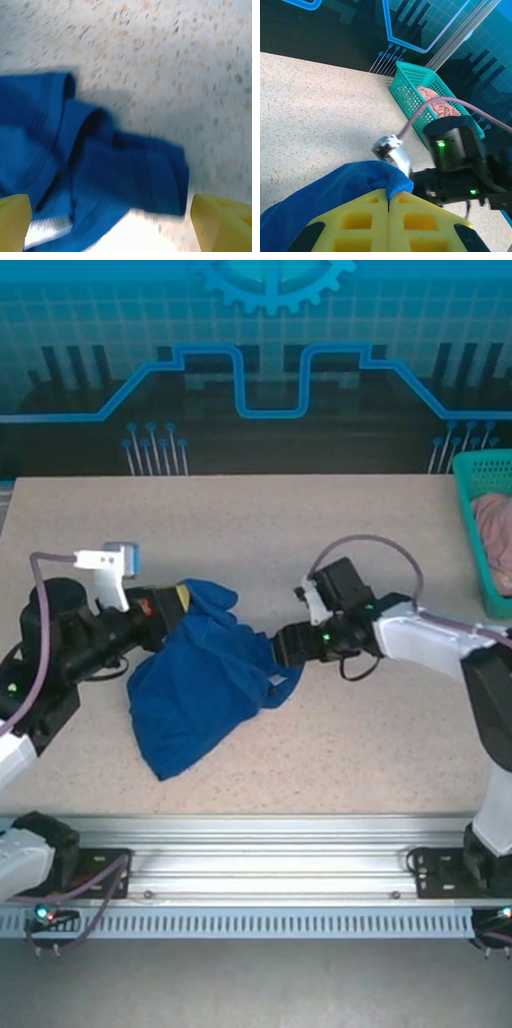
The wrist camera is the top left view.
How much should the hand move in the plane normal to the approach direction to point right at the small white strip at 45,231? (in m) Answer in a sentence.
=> 0.039 m to the left and 0.039 m down should do it.
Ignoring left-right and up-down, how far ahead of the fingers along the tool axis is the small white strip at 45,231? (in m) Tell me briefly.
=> Still 0.015 m.
